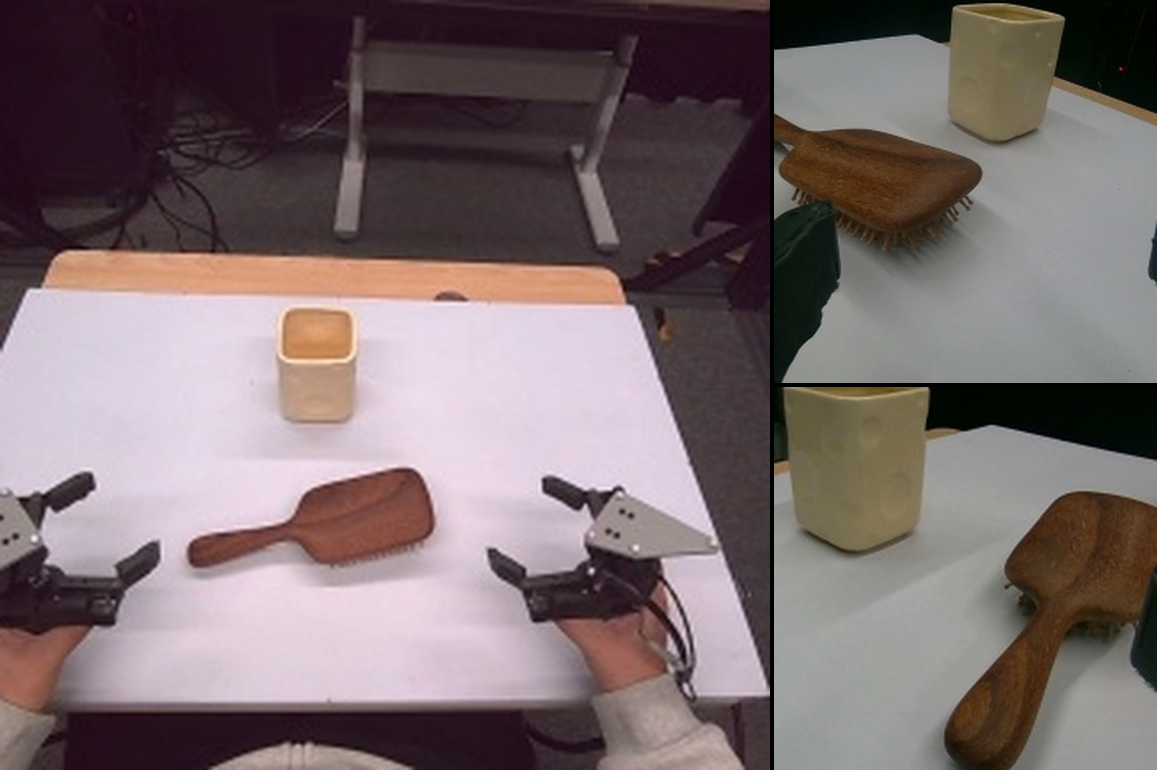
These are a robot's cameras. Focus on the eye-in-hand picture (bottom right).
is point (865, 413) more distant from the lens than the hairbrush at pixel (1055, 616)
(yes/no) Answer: Yes.
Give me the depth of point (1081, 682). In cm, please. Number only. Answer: 23.3
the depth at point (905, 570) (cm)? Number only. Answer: 30.9
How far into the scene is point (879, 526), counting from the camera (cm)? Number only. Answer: 31.2
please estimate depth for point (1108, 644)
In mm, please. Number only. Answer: 265
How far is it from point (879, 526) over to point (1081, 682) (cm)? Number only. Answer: 17.1
